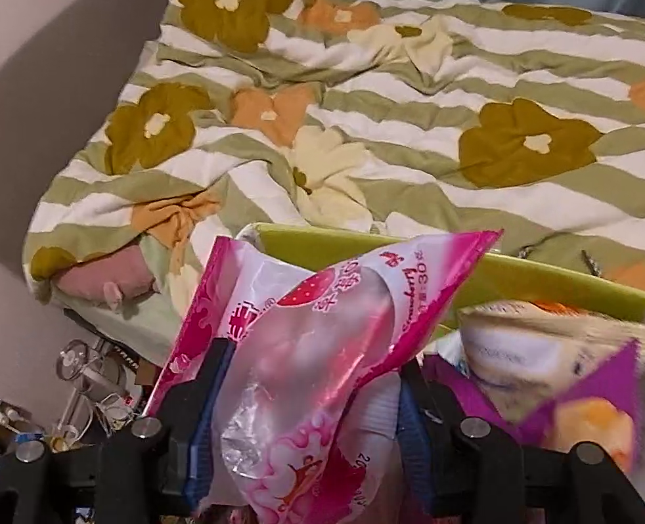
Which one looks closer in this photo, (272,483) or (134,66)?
(272,483)

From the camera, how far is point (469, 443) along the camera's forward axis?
0.068 meters

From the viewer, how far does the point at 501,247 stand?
0.500m

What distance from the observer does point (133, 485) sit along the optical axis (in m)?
0.055

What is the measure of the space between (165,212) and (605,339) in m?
0.679

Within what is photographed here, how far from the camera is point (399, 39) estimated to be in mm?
759

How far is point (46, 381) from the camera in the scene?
3.259 ft

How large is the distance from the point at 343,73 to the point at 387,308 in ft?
2.713

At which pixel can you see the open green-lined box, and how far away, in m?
(536, 280), 0.180 m

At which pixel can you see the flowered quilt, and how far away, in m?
[437,116], 0.673 m

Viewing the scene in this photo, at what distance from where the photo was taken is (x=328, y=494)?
9.7 cm

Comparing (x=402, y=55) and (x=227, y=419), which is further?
(x=402, y=55)

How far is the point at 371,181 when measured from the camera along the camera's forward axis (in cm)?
61.6

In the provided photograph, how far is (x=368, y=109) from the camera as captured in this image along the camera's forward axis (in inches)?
29.34

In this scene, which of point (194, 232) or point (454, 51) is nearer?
point (194, 232)

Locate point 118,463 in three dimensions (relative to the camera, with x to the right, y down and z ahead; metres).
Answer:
(-0.036, 0.037, 0.060)

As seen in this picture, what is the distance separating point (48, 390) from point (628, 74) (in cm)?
172.2

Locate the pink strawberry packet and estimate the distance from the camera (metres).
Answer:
[306, 359], 0.090 metres

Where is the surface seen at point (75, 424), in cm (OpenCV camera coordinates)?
(-79.8, 53.9, 105.8)

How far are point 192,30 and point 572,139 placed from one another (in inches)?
35.13
